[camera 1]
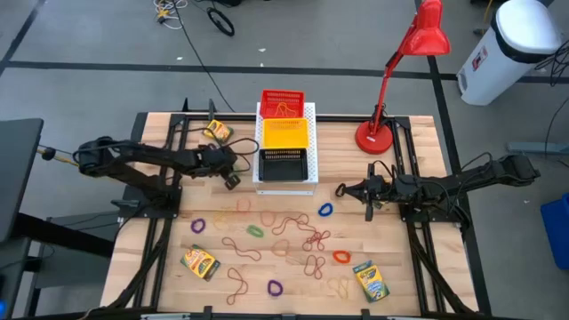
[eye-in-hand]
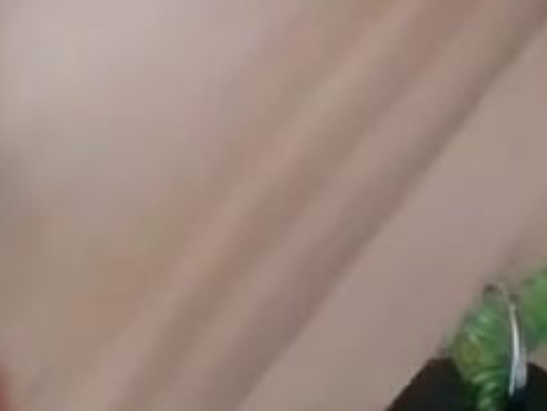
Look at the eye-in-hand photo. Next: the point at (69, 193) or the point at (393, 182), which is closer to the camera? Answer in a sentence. Between the point at (69, 193) and the point at (393, 182), the one more in the foreground is the point at (393, 182).
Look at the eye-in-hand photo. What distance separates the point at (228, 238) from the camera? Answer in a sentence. Seen from the camera, the point at (228, 238) lies at a depth of 141 mm.
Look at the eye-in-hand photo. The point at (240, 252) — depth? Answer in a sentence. The point at (240, 252) appears at a camera distance of 140 mm.
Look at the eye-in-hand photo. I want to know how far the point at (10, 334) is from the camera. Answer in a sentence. The distance between the lens and the point at (10, 334) is 151 mm.
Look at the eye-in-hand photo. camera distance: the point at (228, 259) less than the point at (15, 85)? yes
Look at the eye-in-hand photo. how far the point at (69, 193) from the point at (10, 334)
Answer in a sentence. Taking depth into account, the point at (69, 193) and the point at (10, 334) are 28 mm apart.
